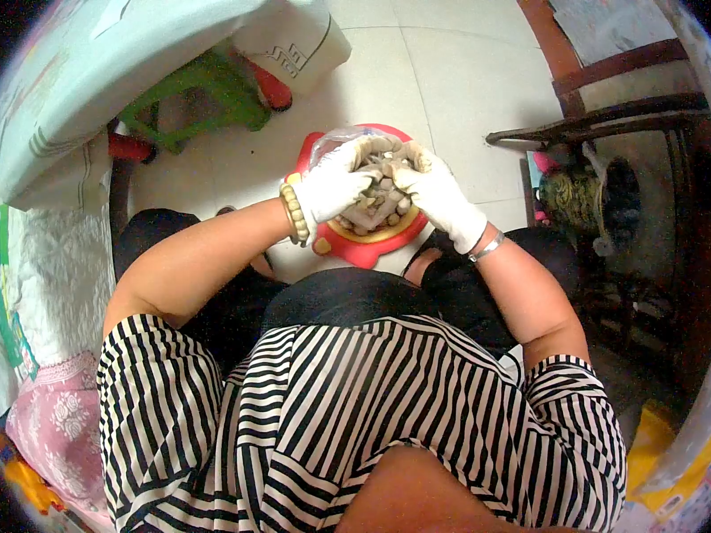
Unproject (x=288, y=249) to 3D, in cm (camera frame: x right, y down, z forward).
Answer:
(-17.3, -4.5, 68.4)

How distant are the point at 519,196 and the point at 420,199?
0.632 m

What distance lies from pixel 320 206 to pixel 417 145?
15.1cm

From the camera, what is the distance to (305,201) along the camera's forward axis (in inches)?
11.11

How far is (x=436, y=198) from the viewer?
1.020 ft

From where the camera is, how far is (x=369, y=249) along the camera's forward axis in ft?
2.152

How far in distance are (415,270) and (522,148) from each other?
0.531 m

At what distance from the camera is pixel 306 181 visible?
28.8cm

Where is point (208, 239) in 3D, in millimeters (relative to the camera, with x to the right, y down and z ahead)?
(-139, -27, 230)

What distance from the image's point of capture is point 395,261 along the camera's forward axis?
0.693 meters

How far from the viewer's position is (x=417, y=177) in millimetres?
313

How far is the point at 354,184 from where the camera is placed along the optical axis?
0.976 feet

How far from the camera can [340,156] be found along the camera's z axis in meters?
0.290

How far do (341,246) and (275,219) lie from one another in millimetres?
382

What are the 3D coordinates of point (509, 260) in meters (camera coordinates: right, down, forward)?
(0.188, -0.009, 0.295)

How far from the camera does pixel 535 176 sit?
66.0cm
